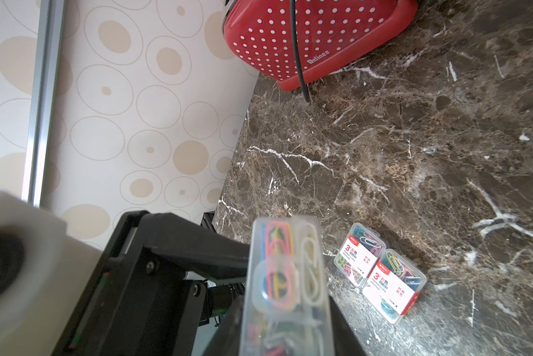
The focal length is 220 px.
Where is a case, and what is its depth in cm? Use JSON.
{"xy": [282, 278], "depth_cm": 6.9}
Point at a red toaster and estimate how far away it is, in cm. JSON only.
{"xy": [351, 16], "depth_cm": 29.7}
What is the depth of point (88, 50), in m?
0.47
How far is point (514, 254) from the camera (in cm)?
21.2
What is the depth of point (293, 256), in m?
0.07
